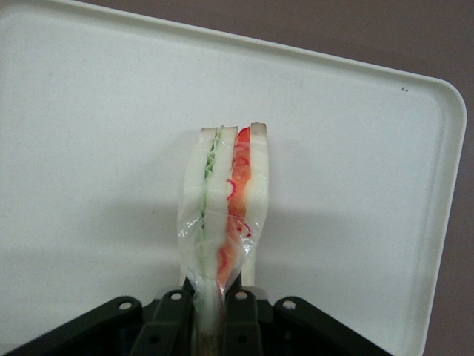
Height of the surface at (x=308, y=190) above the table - 0 centimetres.
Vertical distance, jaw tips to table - 7 centimetres.
